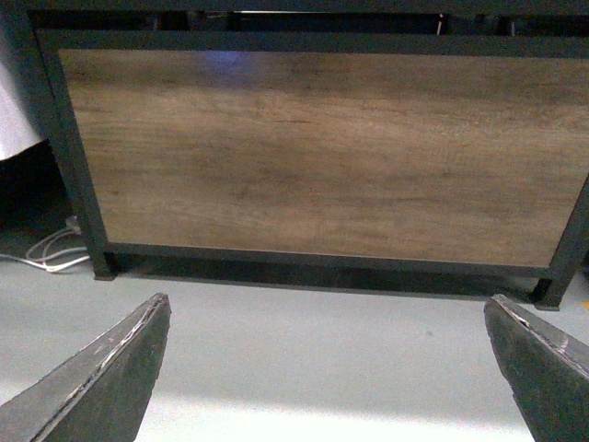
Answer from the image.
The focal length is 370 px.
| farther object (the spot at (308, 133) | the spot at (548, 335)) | spot at (308, 133) |
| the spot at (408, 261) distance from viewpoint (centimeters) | 76.2 |
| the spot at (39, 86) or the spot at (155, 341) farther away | spot at (39, 86) |
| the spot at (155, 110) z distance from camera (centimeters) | 63.6 |
